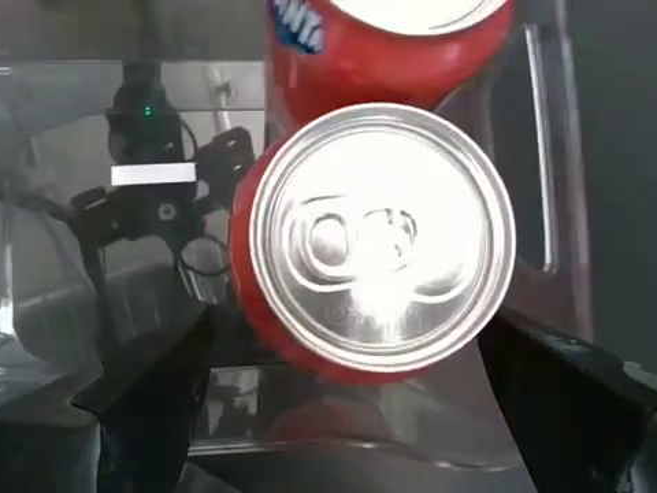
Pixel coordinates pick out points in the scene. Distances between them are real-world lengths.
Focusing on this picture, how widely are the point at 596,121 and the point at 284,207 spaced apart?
0.221 m

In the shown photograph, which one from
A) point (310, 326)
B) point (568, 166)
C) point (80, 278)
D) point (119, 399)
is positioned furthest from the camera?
point (568, 166)

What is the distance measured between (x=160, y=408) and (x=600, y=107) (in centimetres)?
25.8

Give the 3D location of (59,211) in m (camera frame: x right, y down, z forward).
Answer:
(-0.126, -0.016, 0.199)

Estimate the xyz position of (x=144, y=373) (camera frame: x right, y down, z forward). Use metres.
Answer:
(-0.029, 0.020, 0.068)

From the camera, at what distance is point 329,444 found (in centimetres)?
20.5

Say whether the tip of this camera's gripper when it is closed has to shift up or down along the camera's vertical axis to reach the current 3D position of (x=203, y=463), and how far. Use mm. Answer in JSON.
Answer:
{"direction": "down", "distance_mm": 80}

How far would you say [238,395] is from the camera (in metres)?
0.202

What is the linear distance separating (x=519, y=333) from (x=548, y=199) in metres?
0.164

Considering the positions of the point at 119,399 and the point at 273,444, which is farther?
the point at 273,444

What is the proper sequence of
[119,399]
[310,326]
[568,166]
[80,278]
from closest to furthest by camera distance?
[119,399]
[310,326]
[80,278]
[568,166]

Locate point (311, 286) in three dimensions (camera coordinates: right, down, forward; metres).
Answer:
(-0.003, 0.008, 0.084)

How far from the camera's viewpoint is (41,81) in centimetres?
20.3

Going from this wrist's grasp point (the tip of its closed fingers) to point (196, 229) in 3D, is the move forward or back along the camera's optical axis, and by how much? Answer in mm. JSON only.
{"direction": "forward", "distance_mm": 97}

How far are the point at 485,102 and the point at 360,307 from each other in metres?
0.185

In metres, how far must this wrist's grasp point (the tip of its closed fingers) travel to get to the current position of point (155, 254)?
0.127

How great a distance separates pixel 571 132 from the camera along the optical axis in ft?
0.772

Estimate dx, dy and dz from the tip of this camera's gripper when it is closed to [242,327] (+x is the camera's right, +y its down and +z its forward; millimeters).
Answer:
(-44, 19, 95)

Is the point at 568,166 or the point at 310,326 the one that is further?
the point at 568,166

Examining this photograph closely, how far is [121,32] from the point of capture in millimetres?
208

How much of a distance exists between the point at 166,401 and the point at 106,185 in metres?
0.158

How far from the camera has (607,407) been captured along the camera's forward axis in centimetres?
6.8

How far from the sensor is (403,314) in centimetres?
8.6

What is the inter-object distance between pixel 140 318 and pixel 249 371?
5.6 cm

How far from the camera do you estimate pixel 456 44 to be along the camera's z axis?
0.321 ft

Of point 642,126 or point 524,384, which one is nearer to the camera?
point 524,384

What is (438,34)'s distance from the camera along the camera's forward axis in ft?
0.306
